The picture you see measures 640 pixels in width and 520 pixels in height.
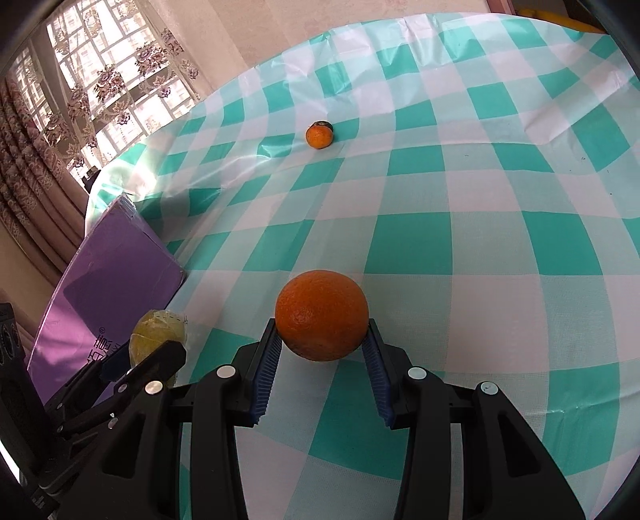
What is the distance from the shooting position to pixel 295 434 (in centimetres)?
10.7

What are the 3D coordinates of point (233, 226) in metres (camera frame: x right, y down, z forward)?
(-0.105, -0.046, 0.276)

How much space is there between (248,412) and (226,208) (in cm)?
30.9

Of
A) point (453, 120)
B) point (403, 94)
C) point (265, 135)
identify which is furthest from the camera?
point (265, 135)

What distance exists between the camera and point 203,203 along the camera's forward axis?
37.8cm

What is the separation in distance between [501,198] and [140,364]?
26.3 cm

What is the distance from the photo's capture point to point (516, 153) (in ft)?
0.54

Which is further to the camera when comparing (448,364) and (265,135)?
(265,135)

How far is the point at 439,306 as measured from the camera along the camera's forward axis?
0.399ft

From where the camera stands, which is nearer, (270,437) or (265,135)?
(270,437)

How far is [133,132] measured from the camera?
34.39 inches

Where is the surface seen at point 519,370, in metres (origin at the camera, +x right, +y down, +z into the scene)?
(0.093, 0.050, 0.081)

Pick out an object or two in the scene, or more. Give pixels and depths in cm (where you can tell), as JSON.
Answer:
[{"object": "wrapped fruit", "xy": [158, 332], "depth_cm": 12.5}, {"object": "purple box", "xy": [116, 280], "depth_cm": 18.0}, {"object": "small orange", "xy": [319, 136], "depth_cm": 30.0}, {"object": "large orange", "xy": [322, 316], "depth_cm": 9.6}, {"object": "curtained window", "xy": [100, 80]}]

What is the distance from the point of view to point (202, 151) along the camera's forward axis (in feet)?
1.30

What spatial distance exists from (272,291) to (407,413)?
137mm

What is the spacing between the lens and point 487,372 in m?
0.09

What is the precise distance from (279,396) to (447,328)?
9.9 centimetres

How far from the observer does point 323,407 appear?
0.11 metres
